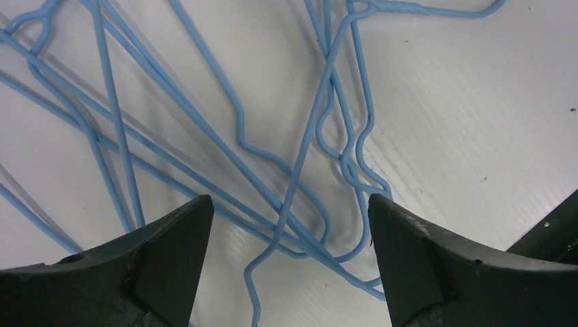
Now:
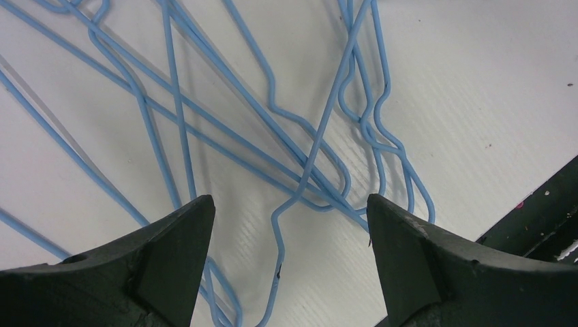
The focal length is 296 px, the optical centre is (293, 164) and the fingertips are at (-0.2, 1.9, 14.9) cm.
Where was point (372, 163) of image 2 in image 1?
[355, 209]
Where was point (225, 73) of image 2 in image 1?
[188, 107]
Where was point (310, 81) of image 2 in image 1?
[285, 115]
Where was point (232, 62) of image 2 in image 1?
[199, 97]
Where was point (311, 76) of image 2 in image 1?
[285, 109]
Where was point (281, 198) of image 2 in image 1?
[256, 249]
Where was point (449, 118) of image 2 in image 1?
[440, 151]
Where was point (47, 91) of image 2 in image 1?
out of view
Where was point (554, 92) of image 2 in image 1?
[555, 119]
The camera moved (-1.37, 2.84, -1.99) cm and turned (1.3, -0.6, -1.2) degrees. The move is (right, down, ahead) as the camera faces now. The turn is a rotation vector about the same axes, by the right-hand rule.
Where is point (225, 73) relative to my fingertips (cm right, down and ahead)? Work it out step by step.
Same point in image 1: (188, 107)
Lens distortion: small
With the camera's turn undone = (188, 107) rotated by (-1.3, 0.6, 1.2) degrees = (193, 112)
Parallax in y = 112 - 73 = 39 px
Pixels from centre = 112 - 164 = -52 px
Depth = (focal length * move down - pixels from centre * move ahead) / parallax = (296 * 2.84 - (-52) * (-1.99)) / 39 = (840.64 - 103.48) / 39 = 737.16 / 39 = 18.9 cm
Right of the camera = (x - centre x) * depth / focal length = (225 - 293) * 18.9 / 296 = -4.3 cm
Down from the camera = (y - centre y) * depth / focal length = (73 - 164) * 18.9 / 296 = -5.8 cm
From the fingertips = (right, down, depth) - fingertips = (-4.3, -5.8, 18.9) - (-0.2, 1.9, 14.9) = (-4.1, -7.7, 4.0) cm
Would the fingertips close on that exact spot? no
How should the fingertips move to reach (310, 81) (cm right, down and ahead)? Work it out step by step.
Same point in image 1: (285, 115)
Lens distortion: small
With the camera's turn undone = (285, 115) rotated by (-1.3, 0.6, 1.2) degrees = (289, 122)
Parallax in y = 122 - 81 = 41 px
Pixels from centre = 122 - 164 = -42 px
Depth = (focal length * move down - pixels from centre * move ahead) / parallax = (296 * 2.84 - (-42) * (-1.99)) / 41 = (840.64 - 83.58) / 41 = 757.06 / 41 = 18.5 cm
Right of the camera = (x - centre x) * depth / focal length = (310 - 293) * 18.5 / 296 = 1.1 cm
Down from the camera = (y - centre y) * depth / focal length = (81 - 164) * 18.5 / 296 = -5.2 cm
From the fingertips = (right, down, depth) - fingertips = (1.1, -5.2, 18.5) - (-0.2, 1.9, 14.9) = (1.3, -7.1, 3.6) cm
Would the fingertips close on that exact spot? no
